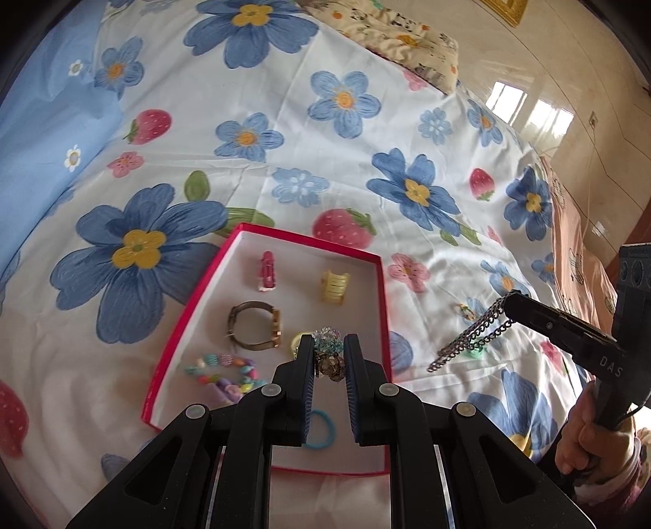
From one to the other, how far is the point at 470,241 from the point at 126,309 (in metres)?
0.70

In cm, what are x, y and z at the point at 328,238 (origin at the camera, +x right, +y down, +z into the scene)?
(-0.3, -6.6, 40.9)

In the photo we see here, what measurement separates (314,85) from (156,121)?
0.36 metres

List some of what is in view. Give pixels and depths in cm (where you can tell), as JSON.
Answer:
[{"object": "blue hair tie", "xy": [323, 431]}, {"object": "dark metal chain", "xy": [467, 337]}, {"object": "watch", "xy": [254, 325], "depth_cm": 26.3}, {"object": "pink hair clip", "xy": [267, 270], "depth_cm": 31.3}, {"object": "pastel bead bracelet", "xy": [221, 372]}, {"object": "crystal bead bracelet", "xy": [327, 354]}]

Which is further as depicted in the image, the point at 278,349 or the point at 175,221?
the point at 175,221

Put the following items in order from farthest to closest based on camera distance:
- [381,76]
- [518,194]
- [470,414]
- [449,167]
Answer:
[518,194] > [449,167] > [381,76] > [470,414]

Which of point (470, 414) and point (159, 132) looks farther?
point (159, 132)

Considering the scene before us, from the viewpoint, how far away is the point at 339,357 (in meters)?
0.12

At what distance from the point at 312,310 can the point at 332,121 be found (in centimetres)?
42.8

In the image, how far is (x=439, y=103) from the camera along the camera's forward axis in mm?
511

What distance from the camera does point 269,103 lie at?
1.399ft

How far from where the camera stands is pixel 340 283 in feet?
1.00

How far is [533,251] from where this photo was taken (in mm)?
669

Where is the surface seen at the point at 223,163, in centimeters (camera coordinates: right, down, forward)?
(-20.0, -21.6, 40.5)

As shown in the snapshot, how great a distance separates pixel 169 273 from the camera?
0.864ft

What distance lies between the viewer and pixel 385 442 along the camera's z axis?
0.07m

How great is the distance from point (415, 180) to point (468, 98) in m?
0.37

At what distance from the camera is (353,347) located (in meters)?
0.11
